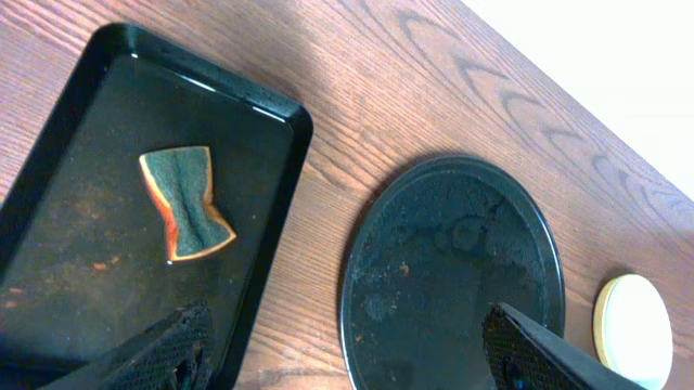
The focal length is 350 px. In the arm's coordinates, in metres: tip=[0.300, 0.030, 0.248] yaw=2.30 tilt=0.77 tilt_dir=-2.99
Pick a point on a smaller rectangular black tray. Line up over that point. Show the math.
Smaller rectangular black tray: at (65, 270)
Spot straight below the gripper: (215, 273)
Error right in the image ≈ -0.109 m
Error up in the image ≈ 0.004 m
Image right, in the arm's axes = (cos(yaw), sin(yaw)) = (cos(2.30), sin(2.30)) = (-0.666, 0.746)
Image up, in the arm's axes = (-sin(yaw), cos(yaw)) = (-0.746, -0.666)
Move = error right * image right + error up * image up = -0.109 * (-0.666, 0.746) + 0.004 * (-0.746, -0.666) = (0.070, -0.084) m
New position = tip + move = (0.300, 0.030) + (0.070, -0.084) = (0.370, -0.054) m
Distance to move = sqrt(0.070^2 + (-0.084)^2) = 0.109 m
Lined up already (within 0.02 m)? 0.109 >= 0.02, so no
